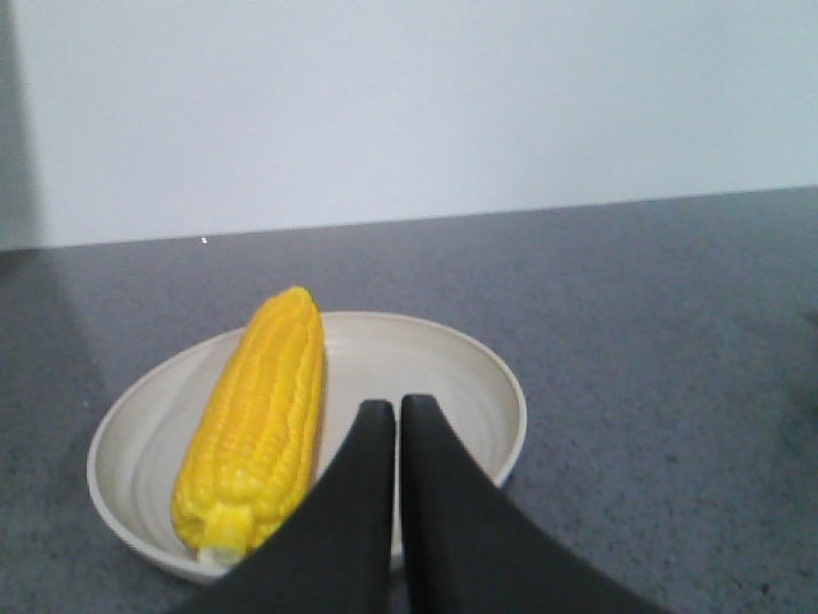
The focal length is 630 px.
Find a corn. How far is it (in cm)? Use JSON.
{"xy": [243, 480], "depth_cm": 22.4}
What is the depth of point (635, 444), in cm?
29.8
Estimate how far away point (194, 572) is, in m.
0.212
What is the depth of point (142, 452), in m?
0.290
